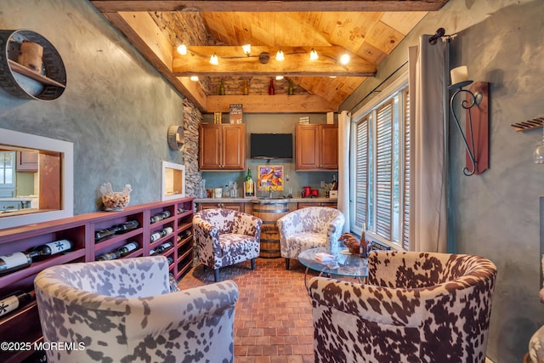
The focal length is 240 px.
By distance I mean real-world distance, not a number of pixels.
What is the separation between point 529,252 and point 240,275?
2810mm

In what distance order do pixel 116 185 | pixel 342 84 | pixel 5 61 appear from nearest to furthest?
pixel 5 61, pixel 116 185, pixel 342 84

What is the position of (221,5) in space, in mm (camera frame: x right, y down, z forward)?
(-402, -1400, 1893)

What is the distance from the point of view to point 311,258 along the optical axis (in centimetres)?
228

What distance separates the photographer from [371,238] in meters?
3.21

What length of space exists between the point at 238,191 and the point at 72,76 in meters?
3.41

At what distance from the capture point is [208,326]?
1.03 m

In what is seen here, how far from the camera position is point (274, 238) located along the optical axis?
12.8ft

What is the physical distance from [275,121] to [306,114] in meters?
0.65

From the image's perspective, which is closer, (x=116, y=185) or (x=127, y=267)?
(x=127, y=267)

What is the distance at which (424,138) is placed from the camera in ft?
5.75

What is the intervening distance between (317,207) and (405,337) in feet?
9.94

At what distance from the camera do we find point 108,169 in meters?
2.11

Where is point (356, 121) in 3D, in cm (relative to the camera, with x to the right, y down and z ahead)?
(136, -97, 383)

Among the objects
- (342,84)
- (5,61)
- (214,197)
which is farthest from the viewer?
(214,197)

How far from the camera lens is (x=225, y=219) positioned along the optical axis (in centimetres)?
372

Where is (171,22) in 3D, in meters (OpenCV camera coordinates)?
(-1.28, -2.02, 3.03)

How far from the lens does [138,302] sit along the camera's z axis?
85 centimetres

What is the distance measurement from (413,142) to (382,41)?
1.29 m

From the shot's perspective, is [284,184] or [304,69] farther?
[284,184]

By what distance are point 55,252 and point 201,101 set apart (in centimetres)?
351

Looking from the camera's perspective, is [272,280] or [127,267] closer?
[127,267]

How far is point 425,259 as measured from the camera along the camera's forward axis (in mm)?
1493
